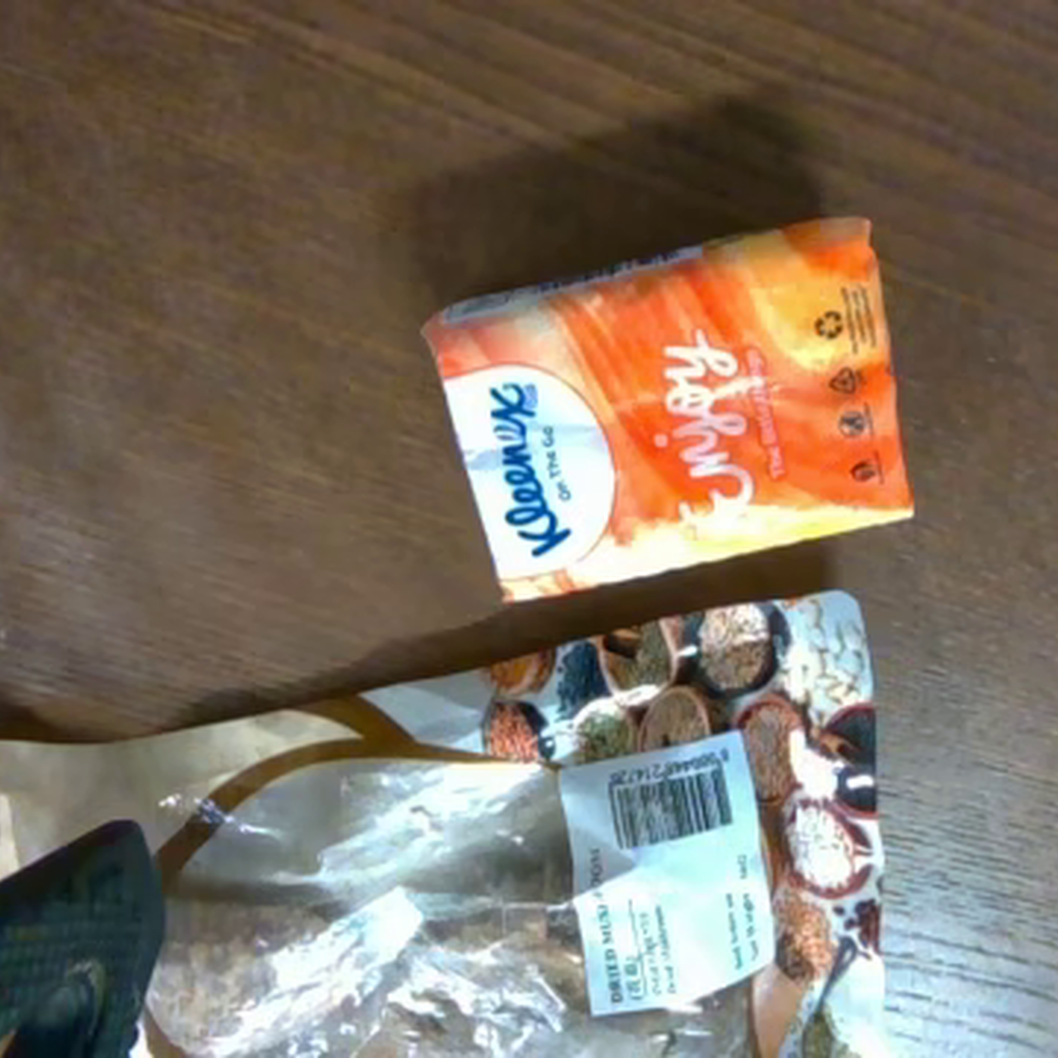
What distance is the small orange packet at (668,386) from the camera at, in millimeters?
157mm
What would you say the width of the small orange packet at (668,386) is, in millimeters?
51mm
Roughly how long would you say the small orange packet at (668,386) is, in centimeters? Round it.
7cm
